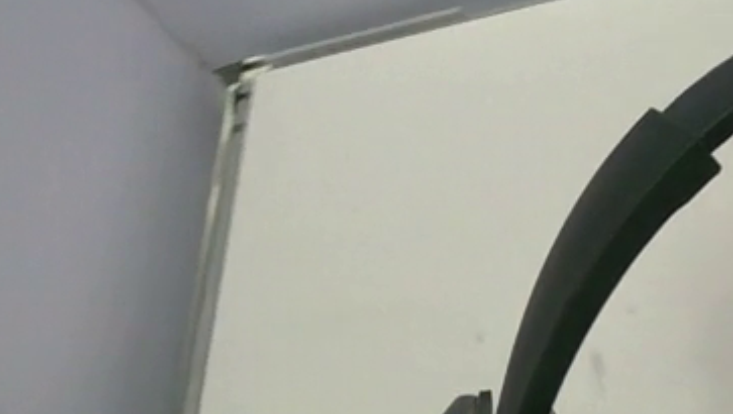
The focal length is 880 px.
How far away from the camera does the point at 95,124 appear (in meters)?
0.632

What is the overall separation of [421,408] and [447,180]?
15.3 centimetres

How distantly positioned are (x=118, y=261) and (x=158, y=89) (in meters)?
0.143

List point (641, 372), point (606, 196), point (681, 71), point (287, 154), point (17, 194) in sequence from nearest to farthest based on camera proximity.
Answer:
point (606, 196)
point (641, 372)
point (681, 71)
point (17, 194)
point (287, 154)

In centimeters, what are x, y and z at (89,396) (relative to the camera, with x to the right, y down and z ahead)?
(-16.9, 11.9, 57.5)

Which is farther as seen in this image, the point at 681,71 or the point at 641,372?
the point at 681,71

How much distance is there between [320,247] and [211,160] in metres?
0.172

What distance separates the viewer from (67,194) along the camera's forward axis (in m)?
0.598

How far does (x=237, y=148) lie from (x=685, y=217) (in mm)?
360

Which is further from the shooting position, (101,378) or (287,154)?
(287,154)

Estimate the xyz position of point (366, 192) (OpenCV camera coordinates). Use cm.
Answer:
(0.2, -0.9, 60.1)

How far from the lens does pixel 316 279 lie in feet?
1.920

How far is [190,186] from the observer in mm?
704

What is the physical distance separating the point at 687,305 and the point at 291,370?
249mm

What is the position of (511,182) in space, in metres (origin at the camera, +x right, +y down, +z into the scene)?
(0.091, -0.015, 0.547)

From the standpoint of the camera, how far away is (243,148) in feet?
2.260

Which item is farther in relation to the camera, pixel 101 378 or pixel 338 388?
pixel 101 378

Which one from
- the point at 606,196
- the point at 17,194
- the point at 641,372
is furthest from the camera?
the point at 17,194

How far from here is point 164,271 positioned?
0.661 meters

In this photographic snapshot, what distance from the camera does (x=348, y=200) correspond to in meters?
0.606

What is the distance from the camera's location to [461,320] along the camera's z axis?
51.6 cm

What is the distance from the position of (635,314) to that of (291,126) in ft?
1.009

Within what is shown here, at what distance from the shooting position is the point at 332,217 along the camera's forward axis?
0.605 meters
